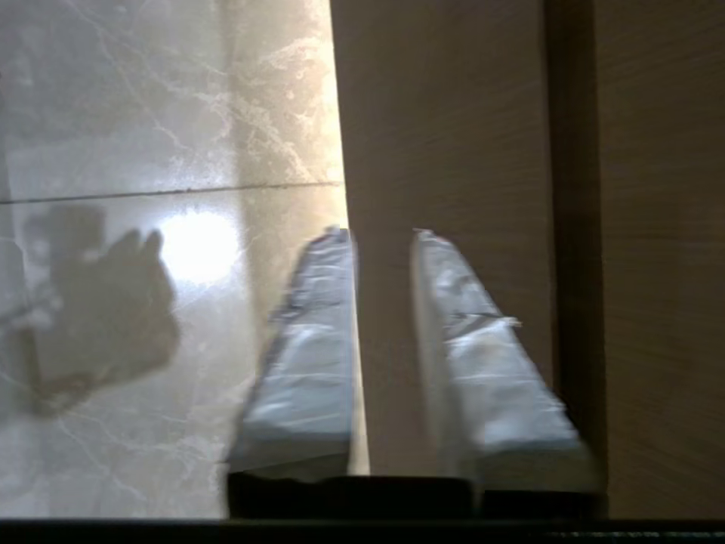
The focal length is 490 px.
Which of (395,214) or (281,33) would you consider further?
(281,33)

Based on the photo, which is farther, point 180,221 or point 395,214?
point 180,221

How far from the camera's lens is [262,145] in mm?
662

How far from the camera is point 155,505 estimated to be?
2.114 ft

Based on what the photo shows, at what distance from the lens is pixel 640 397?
0.20 m

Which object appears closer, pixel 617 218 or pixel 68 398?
pixel 617 218

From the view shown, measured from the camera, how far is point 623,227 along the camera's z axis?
0.625 feet

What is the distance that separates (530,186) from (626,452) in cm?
12.4

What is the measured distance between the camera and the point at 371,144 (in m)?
0.40

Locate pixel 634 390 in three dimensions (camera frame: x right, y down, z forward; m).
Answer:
(0.109, 0.047, 0.200)

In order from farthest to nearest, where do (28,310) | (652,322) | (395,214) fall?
(28,310) → (395,214) → (652,322)

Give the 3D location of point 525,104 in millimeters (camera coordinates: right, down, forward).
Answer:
(75, -77, 228)

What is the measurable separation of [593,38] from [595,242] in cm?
7.9

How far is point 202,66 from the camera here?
2.048 ft

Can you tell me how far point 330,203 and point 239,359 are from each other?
253 millimetres

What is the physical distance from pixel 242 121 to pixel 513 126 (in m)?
0.49

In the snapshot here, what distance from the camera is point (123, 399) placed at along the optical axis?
61.3 centimetres

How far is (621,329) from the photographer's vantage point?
0.20 m

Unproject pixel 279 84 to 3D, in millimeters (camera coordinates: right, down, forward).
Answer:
(-114, -257, 665)

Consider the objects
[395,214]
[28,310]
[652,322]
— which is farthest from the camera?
[28,310]

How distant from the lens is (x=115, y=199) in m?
0.59

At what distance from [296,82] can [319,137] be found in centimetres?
8.0

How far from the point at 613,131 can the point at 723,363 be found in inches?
3.52
